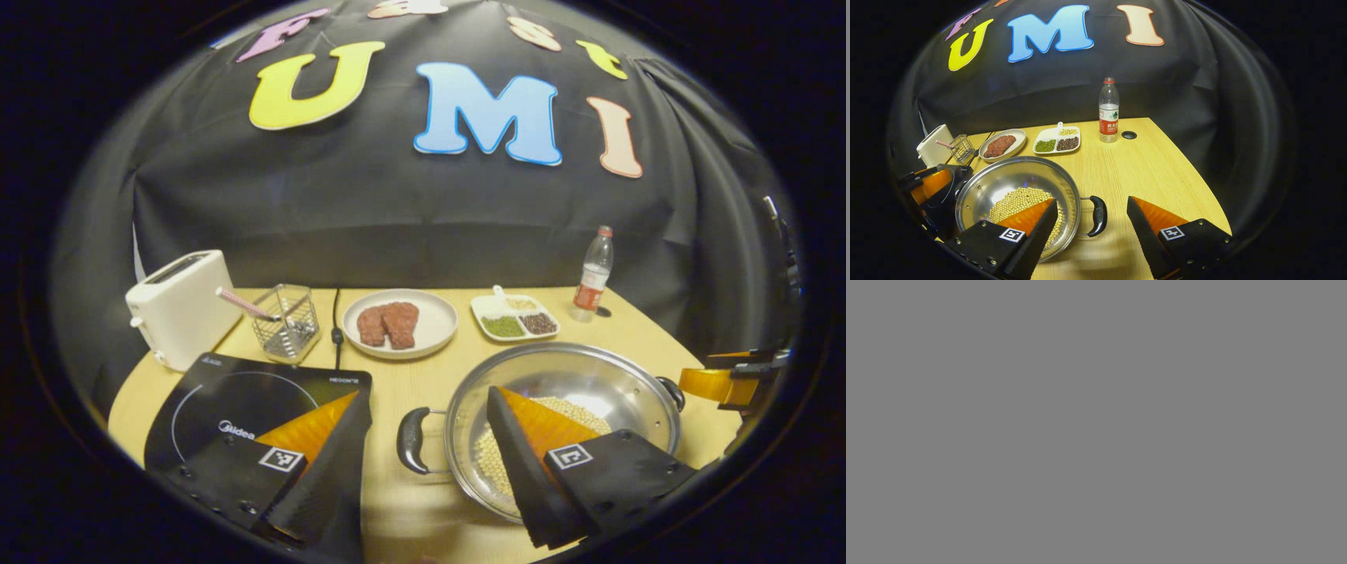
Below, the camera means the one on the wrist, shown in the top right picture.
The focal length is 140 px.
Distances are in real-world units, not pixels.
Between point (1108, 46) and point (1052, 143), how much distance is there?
469mm

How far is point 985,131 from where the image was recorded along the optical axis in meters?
0.56

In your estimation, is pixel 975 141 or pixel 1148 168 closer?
pixel 1148 168

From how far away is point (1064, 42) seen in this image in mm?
391

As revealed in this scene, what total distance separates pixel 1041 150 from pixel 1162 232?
1.358 feet

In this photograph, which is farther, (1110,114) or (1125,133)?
(1125,133)

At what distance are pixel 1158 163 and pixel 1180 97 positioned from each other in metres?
0.42

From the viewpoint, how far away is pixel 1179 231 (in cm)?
6.1

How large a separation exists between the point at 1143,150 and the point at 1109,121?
0.15m

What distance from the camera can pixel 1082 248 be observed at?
0.536ft

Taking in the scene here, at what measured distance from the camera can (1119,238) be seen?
181 millimetres

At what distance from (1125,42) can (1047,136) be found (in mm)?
517

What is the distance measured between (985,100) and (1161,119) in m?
0.84

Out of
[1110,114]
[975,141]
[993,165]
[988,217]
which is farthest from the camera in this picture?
[975,141]

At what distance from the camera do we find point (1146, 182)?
0.30 meters

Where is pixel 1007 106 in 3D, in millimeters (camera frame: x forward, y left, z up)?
(501, 405, 178)

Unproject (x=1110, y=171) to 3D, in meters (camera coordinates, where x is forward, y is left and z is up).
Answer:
(0.335, -0.032, -0.090)

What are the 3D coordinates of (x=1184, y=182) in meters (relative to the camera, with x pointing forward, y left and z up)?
(0.279, -0.215, -0.116)

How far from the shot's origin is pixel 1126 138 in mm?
472

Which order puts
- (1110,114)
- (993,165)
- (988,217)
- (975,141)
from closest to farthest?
(988,217), (993,165), (1110,114), (975,141)

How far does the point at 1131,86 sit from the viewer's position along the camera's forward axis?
518mm

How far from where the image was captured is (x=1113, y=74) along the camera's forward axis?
487mm
